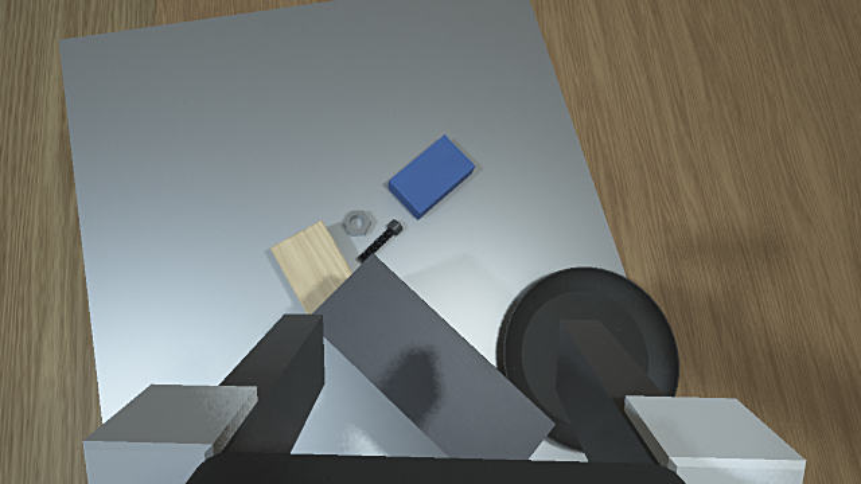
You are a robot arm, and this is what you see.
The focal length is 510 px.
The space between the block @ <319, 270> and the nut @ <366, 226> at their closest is 15 millimetres.
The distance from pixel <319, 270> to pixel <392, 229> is 69 millimetres.
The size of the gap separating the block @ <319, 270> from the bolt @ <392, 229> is 10 millimetres.
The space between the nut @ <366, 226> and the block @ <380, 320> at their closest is 45 millimetres.
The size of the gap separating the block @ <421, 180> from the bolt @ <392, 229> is 16 millimetres.
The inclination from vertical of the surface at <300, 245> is 90 degrees.
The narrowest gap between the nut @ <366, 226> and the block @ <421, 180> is 31 millimetres.
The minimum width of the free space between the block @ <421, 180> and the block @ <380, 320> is 70 millimetres.
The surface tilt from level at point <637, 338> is 1 degree.
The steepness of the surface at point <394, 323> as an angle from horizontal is 0 degrees.
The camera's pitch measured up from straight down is 16 degrees.
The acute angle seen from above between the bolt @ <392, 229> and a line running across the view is 46 degrees.
